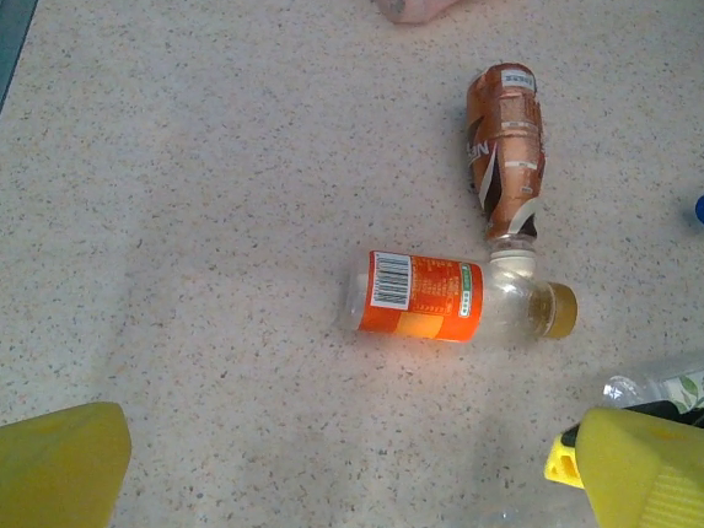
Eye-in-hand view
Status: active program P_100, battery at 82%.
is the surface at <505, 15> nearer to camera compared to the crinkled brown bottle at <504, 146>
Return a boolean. false
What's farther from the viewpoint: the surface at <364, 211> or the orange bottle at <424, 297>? The surface at <364, 211> is further.
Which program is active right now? Program P_100
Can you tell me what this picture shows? Several plastic bottles lie on a pale speckled surface, with yellow gripper fingers reaching in from the lower corners.
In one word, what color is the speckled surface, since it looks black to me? White
